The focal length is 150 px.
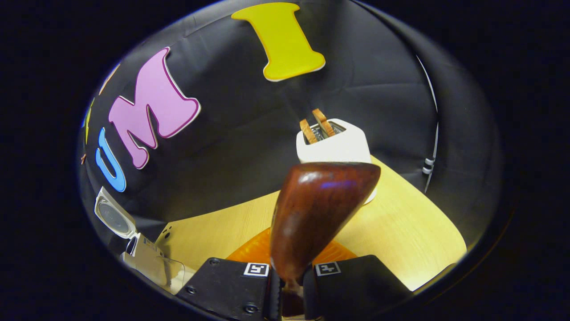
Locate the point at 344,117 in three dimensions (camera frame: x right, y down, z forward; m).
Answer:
(0.168, -0.152, 0.361)

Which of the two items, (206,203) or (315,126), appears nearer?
(315,126)

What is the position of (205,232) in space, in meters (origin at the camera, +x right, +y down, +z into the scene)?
(-0.286, 0.272, 0.399)

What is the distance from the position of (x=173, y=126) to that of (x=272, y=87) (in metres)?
0.268

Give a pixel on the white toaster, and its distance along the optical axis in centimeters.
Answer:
(334, 145), 20.7 centimeters

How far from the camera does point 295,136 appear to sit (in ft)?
1.238

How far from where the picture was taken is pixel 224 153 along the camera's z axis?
0.357 m

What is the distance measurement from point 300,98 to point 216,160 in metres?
0.292

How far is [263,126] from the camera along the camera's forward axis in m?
0.343

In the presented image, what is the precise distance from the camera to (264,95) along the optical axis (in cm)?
29.5

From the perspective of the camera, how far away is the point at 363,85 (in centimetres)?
28.8

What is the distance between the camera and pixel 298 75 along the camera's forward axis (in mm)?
283

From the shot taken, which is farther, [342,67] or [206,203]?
[206,203]

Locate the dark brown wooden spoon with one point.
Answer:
(318, 214)

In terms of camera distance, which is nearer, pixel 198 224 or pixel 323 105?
pixel 323 105

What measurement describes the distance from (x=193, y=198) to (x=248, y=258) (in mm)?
482

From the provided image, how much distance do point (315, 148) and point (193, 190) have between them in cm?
43.1

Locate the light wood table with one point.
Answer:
(401, 232)

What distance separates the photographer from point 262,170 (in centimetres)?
41.4

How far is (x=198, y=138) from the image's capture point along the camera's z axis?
312mm
